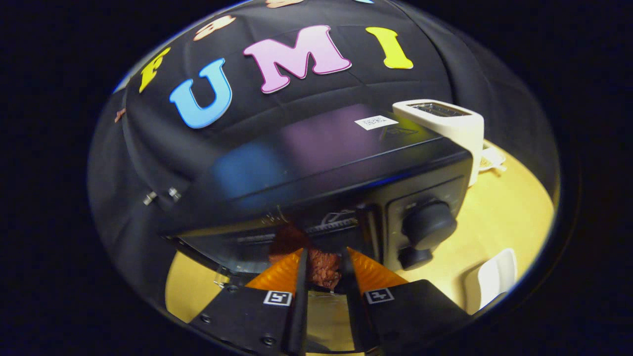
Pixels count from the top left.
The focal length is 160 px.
Operator: How far does the camera sit from the point at x=268, y=75, in centimeters? Number only.
Robot: 43.6
Operator: Which one's nearer, the white slot toaster near x=447, y=123 or the small white sticker near x=376, y=122?
Robot: small white sticker
Operator: how far away is the lowered door near x=217, y=252 from the white slot toaster near x=447, y=123
[centimeters] Number only.
Robot: 41.4
Operator: Which one's further back, the point at x=227, y=91 or the lowered door near x=217, y=252?
Robot: point at x=227, y=91
